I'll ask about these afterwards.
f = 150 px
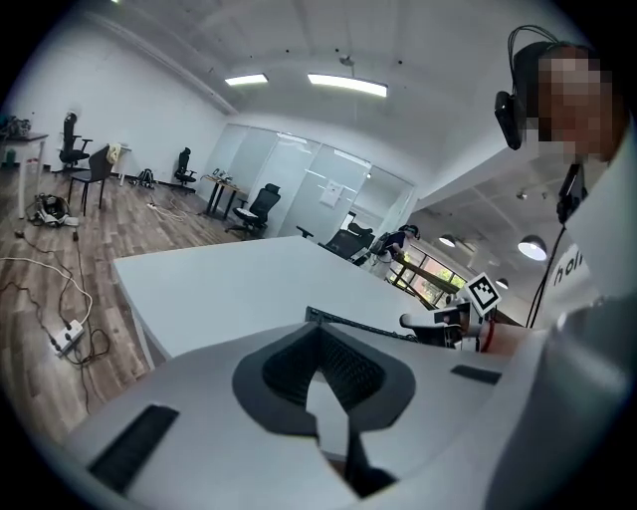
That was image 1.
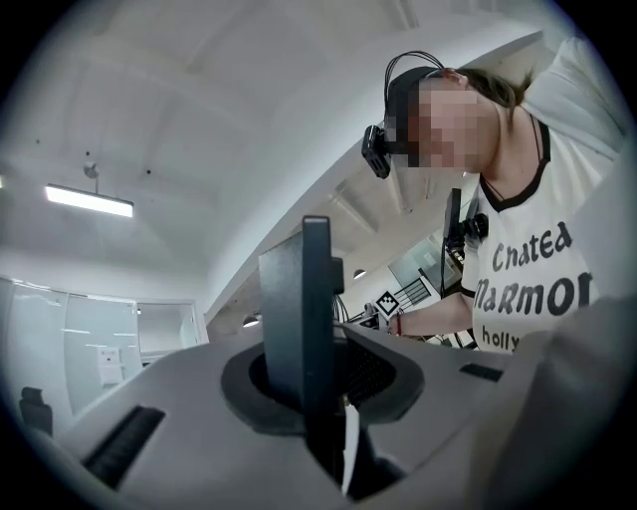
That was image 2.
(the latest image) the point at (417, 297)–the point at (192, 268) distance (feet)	25.7
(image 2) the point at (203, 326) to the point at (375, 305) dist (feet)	9.3
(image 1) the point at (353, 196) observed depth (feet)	9.4
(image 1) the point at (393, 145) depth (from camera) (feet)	8.3
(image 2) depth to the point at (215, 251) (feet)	7.7
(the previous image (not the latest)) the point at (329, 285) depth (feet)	1.8
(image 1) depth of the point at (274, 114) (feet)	10.2
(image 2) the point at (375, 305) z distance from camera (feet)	1.2
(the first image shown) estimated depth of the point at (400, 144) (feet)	8.2
